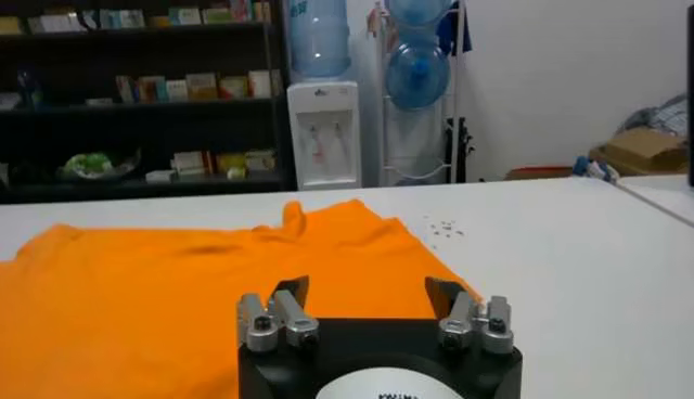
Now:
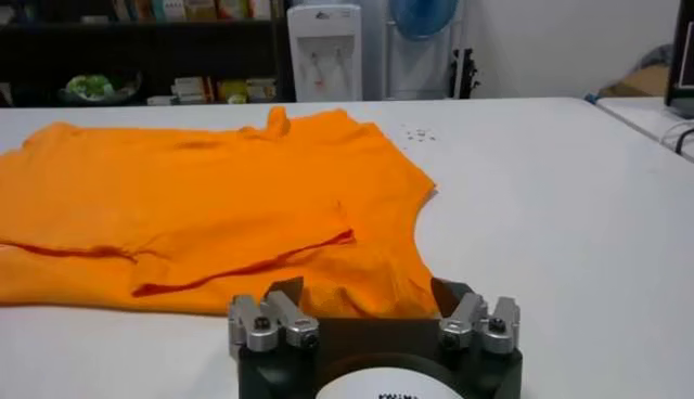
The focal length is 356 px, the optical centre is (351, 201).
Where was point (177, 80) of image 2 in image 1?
[176, 155]
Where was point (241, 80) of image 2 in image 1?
[240, 153]
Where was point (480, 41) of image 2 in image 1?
[472, 109]
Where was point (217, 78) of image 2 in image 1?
[216, 152]
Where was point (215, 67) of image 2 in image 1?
[215, 143]
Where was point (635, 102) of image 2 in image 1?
[656, 181]
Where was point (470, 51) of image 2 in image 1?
[463, 119]
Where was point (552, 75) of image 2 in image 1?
[542, 138]
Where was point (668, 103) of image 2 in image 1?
[692, 183]
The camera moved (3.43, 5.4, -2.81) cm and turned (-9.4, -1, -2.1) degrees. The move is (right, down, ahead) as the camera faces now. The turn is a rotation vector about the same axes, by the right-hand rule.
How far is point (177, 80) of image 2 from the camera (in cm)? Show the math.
Same point in image 1: (176, 155)
Lens distortion: small
Corrected for the turn = (176, 155) rotated by (9.4, 1, 2.1) degrees = (180, 88)
Shift in y = 88 − 80 = 8 px, too small to triangulate
Depth ≈ 179.9 cm
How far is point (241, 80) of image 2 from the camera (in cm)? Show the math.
Same point in image 1: (240, 153)
Lens distortion: small
Corrected for the turn = (240, 153) rotated by (9.4, 1, 2.1) degrees = (246, 88)
Shift in y = 88 − 80 = 8 px, too small to triangulate
Depth ≈ 183.4 cm
